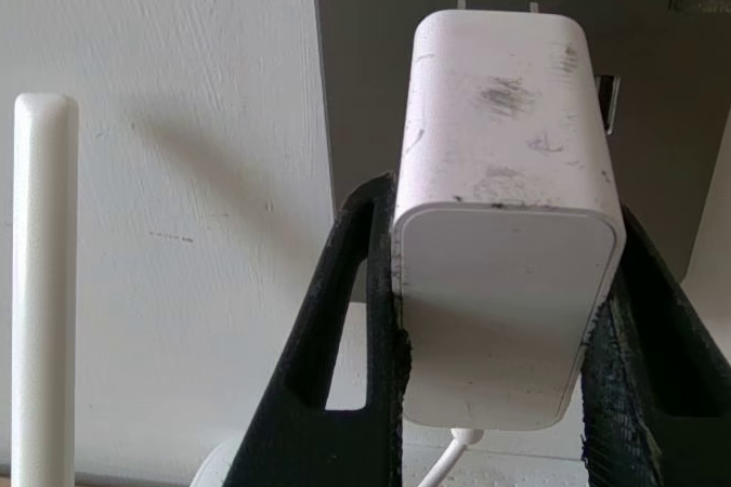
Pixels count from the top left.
### Taking the wall socket as the fixed target, in which direction, right or left, must the adapter travel within the frame?
right

### Fingers open to 5 centimetres. Is the adapter narrow enough for them? True or false?
True

### To get to the adapter, what vertical direction in the photo does the wall socket need to move in?
down

### What depth direction, closer to the camera or farther from it, takes the adapter to the wall socket?
farther

